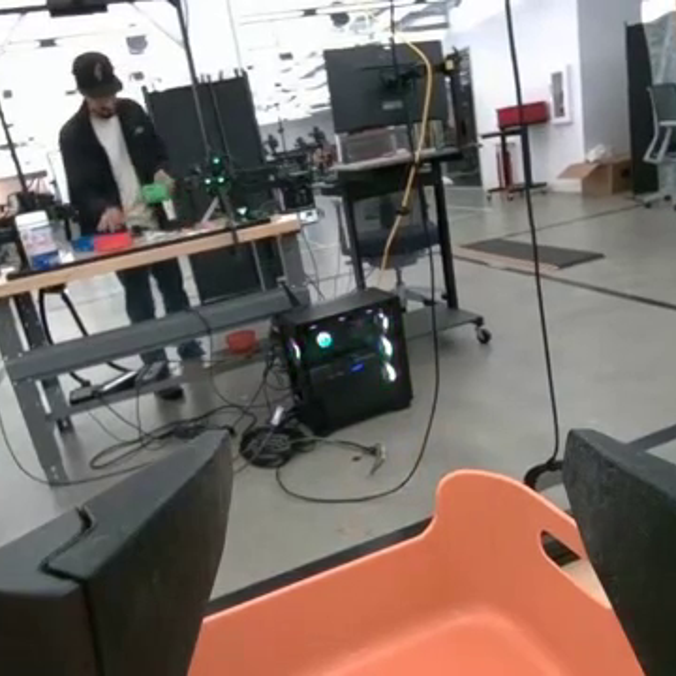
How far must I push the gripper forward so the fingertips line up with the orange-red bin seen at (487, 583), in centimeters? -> 15.2 cm
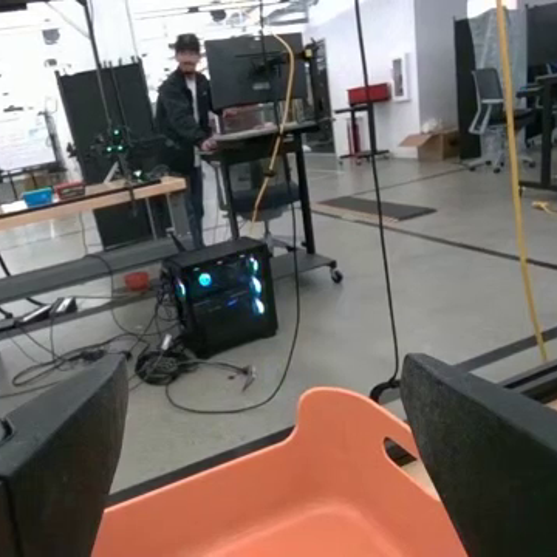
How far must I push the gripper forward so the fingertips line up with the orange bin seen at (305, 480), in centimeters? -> 16.2 cm
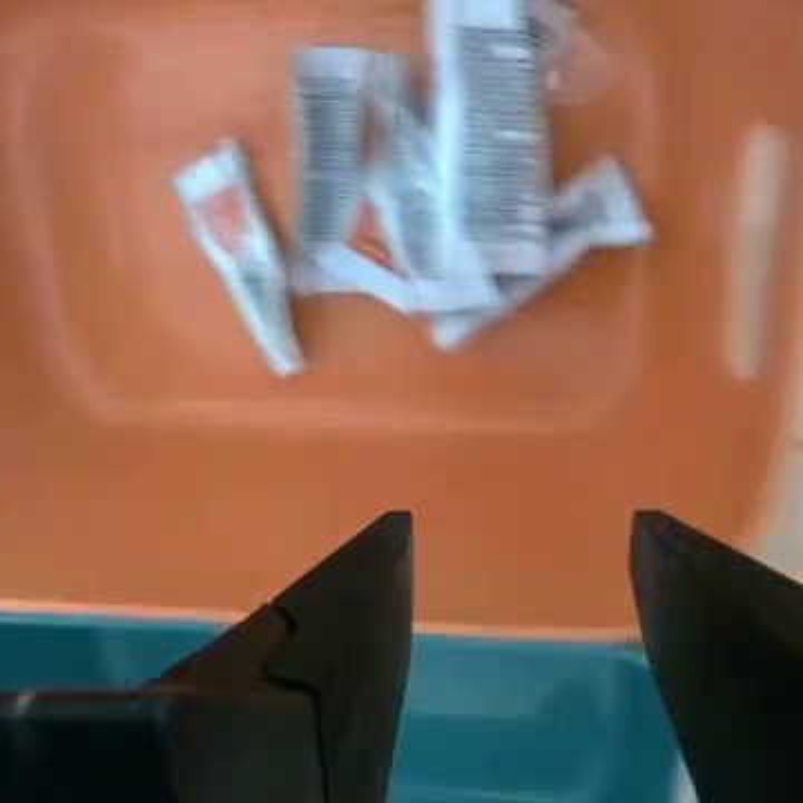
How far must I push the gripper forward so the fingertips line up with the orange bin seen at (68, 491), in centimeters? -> 8.0 cm
